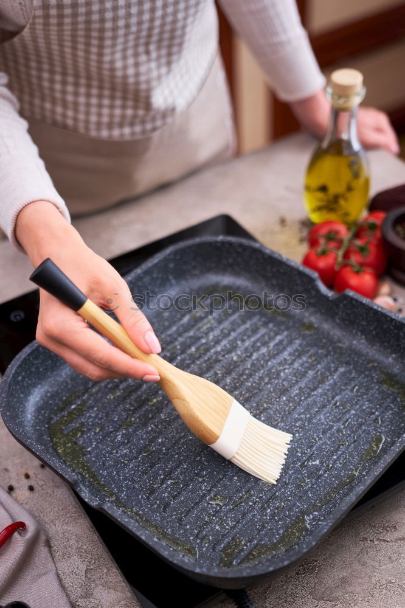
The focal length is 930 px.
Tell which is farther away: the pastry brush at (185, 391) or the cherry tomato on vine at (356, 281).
The cherry tomato on vine.
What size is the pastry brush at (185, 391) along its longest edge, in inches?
9.2 inches.
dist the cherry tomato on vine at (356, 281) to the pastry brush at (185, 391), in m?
0.222 metres.
